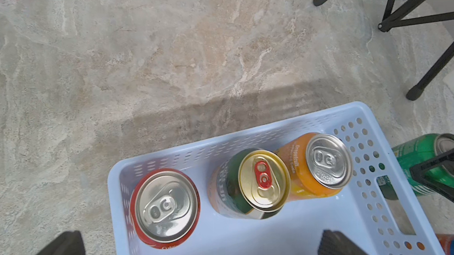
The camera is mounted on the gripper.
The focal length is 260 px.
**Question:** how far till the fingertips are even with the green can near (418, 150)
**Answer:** Approx. 0.181 metres.

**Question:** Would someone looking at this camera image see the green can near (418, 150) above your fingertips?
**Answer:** Yes.

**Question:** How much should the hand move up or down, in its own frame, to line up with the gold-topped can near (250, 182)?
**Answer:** The gripper's vertical error to the gold-topped can near (250, 182), expressed in its own frame, is 0.087 metres down.

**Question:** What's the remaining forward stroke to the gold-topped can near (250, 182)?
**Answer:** 0.115 metres or so.

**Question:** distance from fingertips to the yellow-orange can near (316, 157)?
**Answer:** That's about 0.200 metres.

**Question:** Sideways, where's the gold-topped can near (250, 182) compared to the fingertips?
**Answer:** Something like 0.044 metres to the right.

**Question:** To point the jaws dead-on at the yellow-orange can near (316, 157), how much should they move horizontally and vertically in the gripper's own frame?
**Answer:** Go 0.115 metres to the right and 0.082 metres down.

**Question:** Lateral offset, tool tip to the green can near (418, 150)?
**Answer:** Estimate: 0.257 metres to the right.

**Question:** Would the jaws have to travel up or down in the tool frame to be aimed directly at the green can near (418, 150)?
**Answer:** In gripper coordinates, pointing straight at the green can near (418, 150) requires the gripper to move down.

